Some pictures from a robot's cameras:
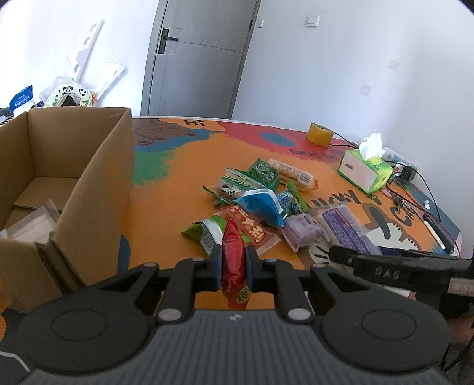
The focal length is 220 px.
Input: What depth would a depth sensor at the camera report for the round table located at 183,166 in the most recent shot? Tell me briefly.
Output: Around 13 in.
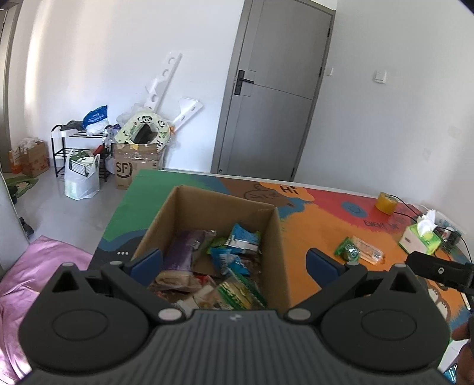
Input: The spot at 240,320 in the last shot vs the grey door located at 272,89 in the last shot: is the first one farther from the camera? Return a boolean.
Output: false
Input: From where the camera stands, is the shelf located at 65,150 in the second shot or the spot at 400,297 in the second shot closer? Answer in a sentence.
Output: The nearer one is the spot at 400,297 in the second shot.
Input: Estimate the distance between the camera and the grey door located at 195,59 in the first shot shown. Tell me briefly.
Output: Estimated at 63 in.
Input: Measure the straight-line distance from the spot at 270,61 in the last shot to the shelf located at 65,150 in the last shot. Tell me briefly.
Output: Somewhere around 84 in.
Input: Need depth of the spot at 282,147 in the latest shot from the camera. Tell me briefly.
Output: About 82 in from the camera.
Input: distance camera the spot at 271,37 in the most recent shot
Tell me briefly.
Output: Maybe 60 in.
